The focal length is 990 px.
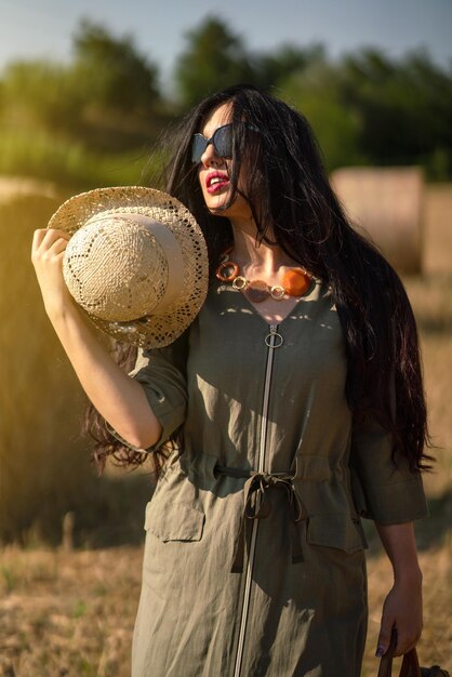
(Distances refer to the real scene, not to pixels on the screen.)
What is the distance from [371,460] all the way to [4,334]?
2.44m

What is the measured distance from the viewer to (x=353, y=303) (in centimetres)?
189

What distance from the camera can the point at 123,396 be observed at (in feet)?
5.82

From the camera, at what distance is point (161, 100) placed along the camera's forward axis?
1844 inches

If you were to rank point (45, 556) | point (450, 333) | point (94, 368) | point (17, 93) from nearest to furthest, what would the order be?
point (94, 368) < point (45, 556) < point (450, 333) < point (17, 93)

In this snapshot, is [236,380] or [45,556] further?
[45,556]

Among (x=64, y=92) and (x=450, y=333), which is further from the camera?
(x=64, y=92)

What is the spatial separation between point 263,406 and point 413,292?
9.72 metres

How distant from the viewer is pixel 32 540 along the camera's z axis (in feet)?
13.5

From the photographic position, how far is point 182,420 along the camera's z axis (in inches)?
75.8

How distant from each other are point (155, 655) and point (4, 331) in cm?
239

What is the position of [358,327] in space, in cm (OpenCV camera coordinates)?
(25, -2, 189)

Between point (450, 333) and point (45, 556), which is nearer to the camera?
point (45, 556)

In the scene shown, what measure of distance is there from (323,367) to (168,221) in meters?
0.40

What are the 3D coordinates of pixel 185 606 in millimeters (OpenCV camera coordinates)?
(-77, 510, 1878)

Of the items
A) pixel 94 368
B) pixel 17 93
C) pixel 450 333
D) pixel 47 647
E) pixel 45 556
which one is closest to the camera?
pixel 94 368

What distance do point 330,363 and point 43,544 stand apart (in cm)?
258

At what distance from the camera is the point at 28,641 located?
123 inches

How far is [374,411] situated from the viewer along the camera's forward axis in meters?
1.89

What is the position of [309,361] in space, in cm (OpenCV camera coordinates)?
(16, 4, 186)

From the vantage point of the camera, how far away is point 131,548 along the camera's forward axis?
13.5 ft

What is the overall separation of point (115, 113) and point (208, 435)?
44344mm

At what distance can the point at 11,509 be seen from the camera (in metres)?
4.21
